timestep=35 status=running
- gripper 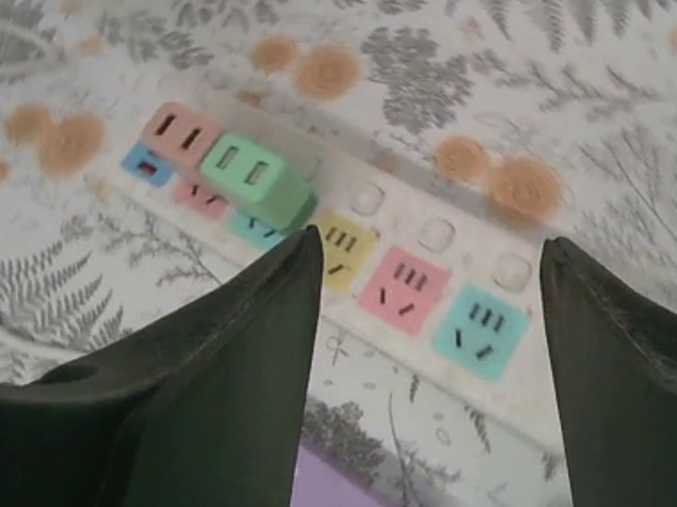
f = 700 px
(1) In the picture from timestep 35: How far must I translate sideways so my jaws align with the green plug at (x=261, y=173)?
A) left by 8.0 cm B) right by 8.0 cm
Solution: A
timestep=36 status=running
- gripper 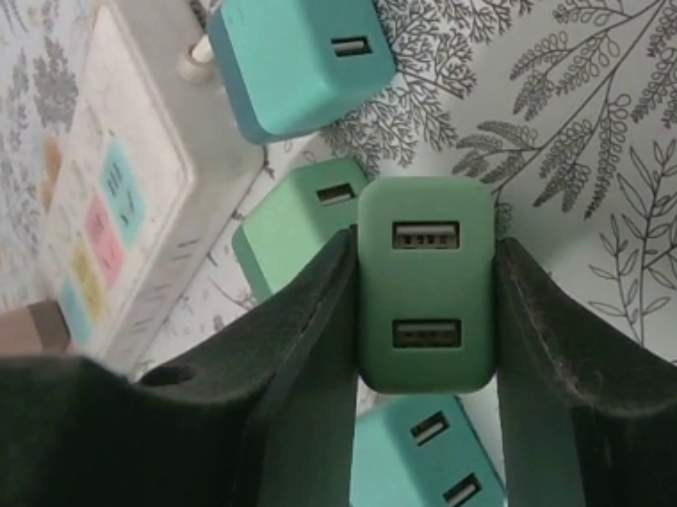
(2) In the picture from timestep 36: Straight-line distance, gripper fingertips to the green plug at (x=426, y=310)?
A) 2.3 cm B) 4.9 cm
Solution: A
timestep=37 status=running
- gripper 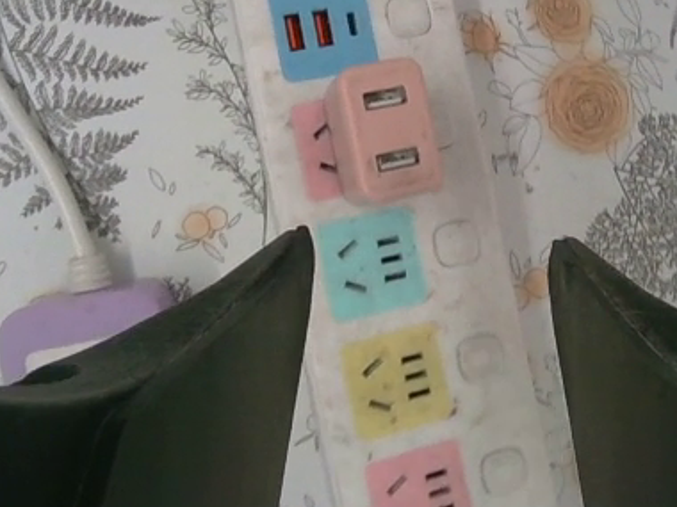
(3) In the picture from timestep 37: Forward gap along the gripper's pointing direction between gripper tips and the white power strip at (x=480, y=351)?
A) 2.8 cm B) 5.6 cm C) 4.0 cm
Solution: A
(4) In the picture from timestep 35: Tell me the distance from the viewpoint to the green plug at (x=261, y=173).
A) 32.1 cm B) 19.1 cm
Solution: A
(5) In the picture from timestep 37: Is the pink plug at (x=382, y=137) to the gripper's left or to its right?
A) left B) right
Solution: A
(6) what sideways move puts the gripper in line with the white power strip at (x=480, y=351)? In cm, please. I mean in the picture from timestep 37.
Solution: Right by 1.7 cm.
